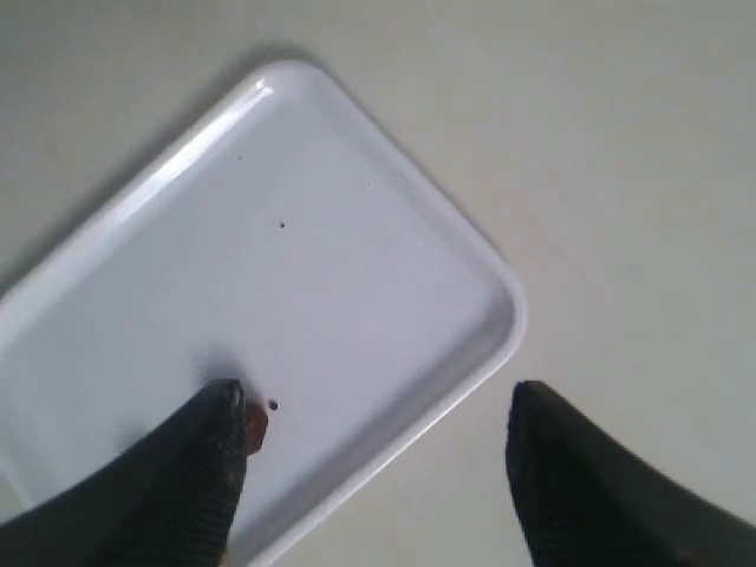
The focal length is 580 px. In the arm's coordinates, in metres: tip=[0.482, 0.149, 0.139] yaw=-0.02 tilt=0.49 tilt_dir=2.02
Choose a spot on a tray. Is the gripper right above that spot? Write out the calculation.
Tray: pixel (353, 295)
Going straight down, the gripper lands at: (446, 354)
Error right in the picture ≈ -0.046 m
Error up in the picture ≈ 0.027 m
Picture right, in the arm's axes = (cos(yaw), sin(yaw)) = (cos(-0.02), sin(-0.02)) = (1.000, -0.020)
Picture up, in the arm's axes = (-sin(yaw), cos(yaw)) = (0.020, 1.000)
Move = error right × picture right + error up × picture up = -0.046 × (1.000, -0.020) + 0.027 × (0.020, 1.000) = (-0.045, 0.028) m
Target = tip + move = (0.482, 0.149) + (-0.045, 0.028) = (0.437, 0.177) m
Distance to move = √((-0.045)² + 0.028²) = 0.053 m
Lined up (within 0.02 m)? 0.053 ≥ 0.02, so no
